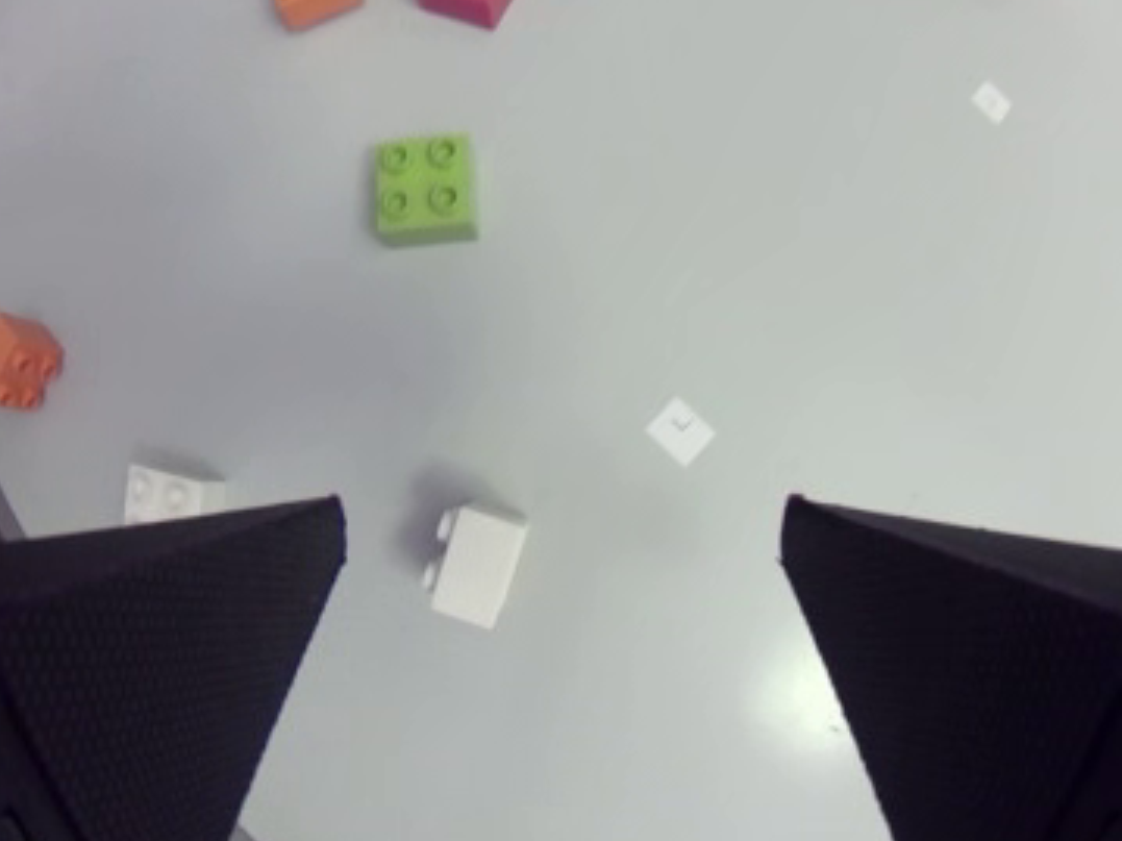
The real-world width of the white brick at (482, 561) is close to 0.02 m.
Relative to the camera, the white brick at (482, 561) sits at a depth of 0.19 m.
